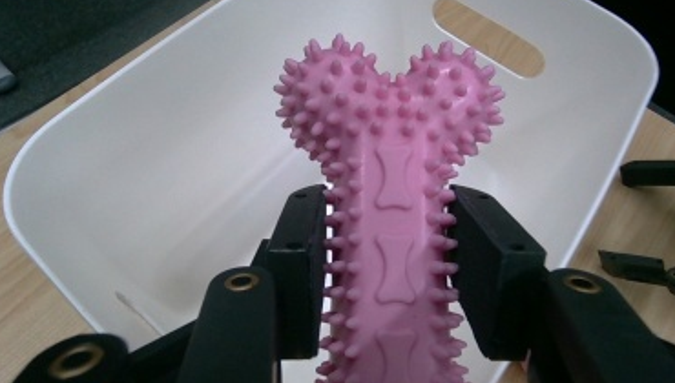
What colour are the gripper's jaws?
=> Black
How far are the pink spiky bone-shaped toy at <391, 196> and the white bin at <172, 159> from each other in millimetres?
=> 169 mm.
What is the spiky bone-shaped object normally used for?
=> It is normally used as a chew toy for dogs.
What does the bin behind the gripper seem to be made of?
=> Smooth plastic
